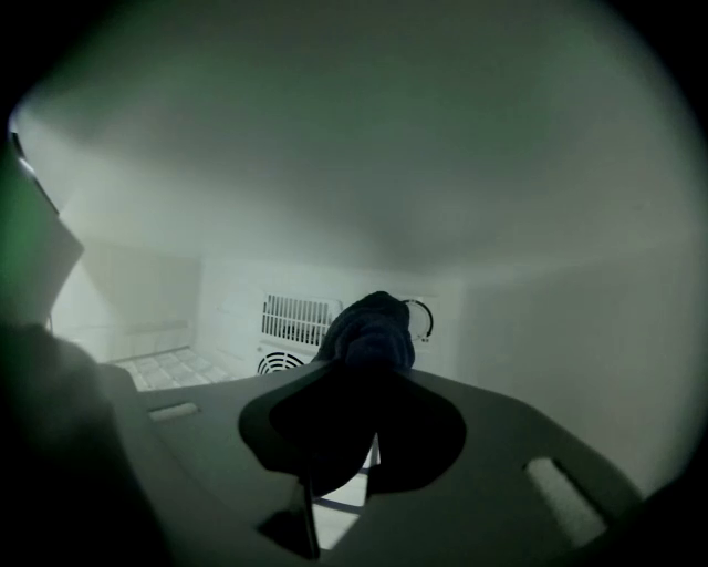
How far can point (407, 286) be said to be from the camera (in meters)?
0.154

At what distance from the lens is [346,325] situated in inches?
4.33

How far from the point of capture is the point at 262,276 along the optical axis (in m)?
0.180

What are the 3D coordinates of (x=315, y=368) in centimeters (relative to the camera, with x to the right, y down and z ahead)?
(-2.5, 5.1, 8.9)

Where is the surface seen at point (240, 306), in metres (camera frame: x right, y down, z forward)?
(-0.148, 0.032, 0.184)

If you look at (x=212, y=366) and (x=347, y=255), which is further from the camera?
(x=212, y=366)

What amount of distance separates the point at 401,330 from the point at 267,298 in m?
0.152

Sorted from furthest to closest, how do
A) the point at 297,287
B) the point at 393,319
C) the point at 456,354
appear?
the point at 297,287 → the point at 456,354 → the point at 393,319

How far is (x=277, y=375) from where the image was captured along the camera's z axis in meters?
0.070

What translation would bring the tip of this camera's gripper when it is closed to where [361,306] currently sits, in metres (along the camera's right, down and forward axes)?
(0.009, -0.035, 0.010)

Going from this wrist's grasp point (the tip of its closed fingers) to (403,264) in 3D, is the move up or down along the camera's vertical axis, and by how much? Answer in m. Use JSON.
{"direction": "up", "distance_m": 0.068}

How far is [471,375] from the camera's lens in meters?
0.123

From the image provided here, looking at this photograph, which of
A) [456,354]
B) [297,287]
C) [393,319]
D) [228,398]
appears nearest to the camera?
[228,398]

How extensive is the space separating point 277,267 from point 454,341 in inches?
7.82

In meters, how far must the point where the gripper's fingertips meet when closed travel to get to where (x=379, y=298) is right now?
0.048

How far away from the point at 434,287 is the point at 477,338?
0.060 meters

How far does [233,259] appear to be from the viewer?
0.185 metres

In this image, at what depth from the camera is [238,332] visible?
0.597ft

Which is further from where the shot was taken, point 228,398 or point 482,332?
point 482,332

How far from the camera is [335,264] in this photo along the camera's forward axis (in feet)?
0.540

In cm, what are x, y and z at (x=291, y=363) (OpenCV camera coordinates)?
(-7.1, 8.9, 16.1)

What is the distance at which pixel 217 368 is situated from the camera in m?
0.191

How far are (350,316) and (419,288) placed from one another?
0.077 metres

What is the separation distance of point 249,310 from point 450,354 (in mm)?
227

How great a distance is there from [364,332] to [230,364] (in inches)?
8.27

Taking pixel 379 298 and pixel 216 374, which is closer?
pixel 379 298

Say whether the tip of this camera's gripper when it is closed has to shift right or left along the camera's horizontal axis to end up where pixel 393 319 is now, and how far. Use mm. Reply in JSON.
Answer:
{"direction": "right", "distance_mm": 31}
